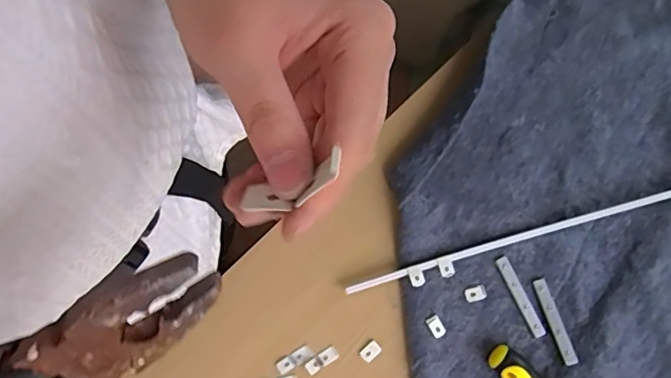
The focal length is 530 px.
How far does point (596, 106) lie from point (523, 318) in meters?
0.274

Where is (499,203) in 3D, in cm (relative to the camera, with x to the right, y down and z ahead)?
(18.7, 1.7, 60.4)

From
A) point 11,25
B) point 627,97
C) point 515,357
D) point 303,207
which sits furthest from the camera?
point 627,97

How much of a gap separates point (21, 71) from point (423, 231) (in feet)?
1.486

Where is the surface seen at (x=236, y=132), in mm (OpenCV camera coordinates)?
(-96, -54, 510)

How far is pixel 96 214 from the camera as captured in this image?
10.96 inches

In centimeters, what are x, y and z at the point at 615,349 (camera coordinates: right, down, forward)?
(29.9, 17.1, 56.4)

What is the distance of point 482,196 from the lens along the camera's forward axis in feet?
2.002

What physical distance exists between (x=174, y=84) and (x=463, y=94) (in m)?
0.383

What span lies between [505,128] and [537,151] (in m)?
0.046

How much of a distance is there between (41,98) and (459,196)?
1.559 feet

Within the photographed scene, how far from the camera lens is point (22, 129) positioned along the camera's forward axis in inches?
8.80

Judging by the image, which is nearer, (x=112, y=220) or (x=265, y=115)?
(x=265, y=115)

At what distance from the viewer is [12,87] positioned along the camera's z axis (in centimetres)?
21.3

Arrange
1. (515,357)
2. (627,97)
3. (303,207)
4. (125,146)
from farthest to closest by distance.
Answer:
(627,97) > (515,357) > (125,146) > (303,207)

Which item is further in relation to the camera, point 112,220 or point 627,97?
point 627,97

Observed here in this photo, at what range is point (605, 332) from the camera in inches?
22.32

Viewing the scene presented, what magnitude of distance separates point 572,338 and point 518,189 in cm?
17.3

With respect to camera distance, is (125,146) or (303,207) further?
(125,146)

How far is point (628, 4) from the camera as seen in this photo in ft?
2.199

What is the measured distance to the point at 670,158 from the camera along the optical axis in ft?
2.045

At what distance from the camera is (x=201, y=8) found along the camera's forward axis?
19.8 centimetres

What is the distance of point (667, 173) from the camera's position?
61.7cm
